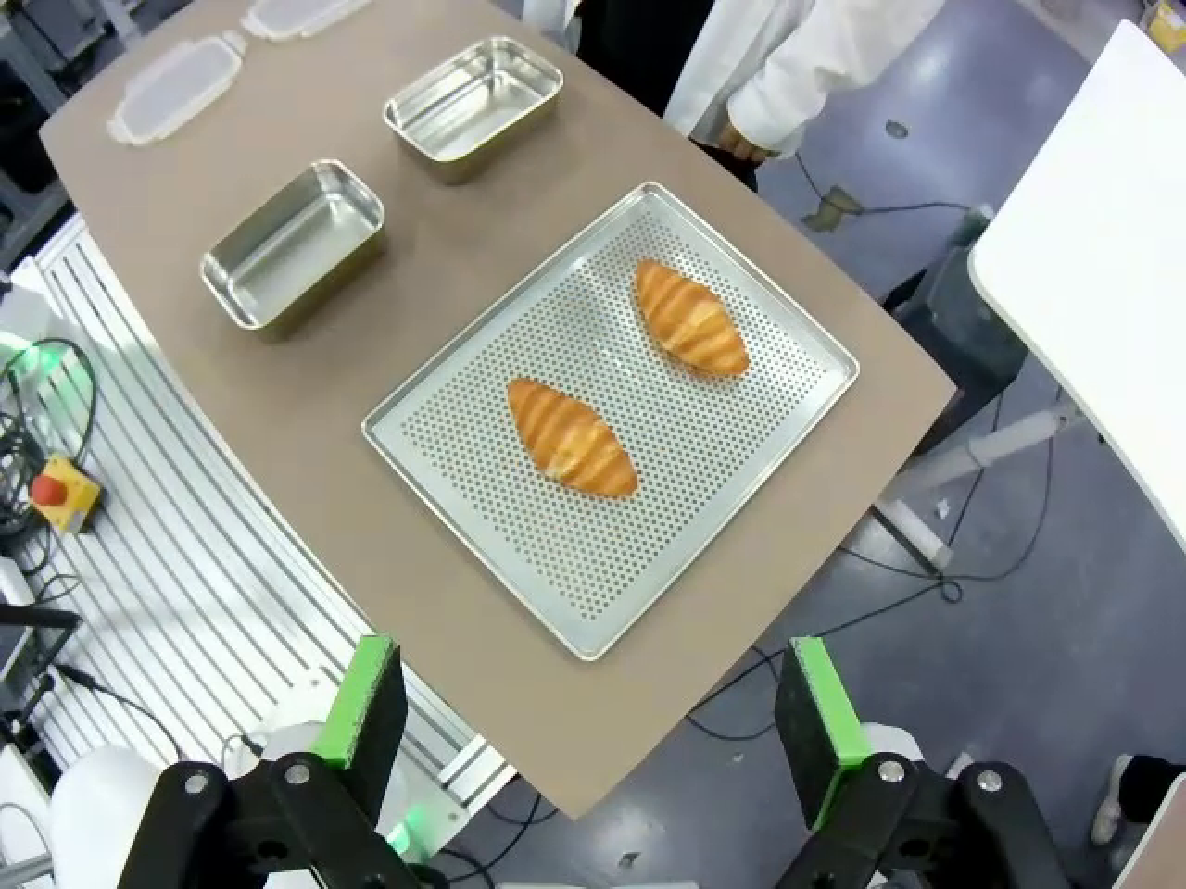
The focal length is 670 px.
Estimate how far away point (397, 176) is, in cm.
68.2
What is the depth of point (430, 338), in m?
0.642
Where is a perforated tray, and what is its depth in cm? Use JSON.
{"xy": [586, 560], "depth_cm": 60.0}
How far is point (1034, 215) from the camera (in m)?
0.749
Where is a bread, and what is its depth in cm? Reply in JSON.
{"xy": [569, 443], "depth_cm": 57.8}
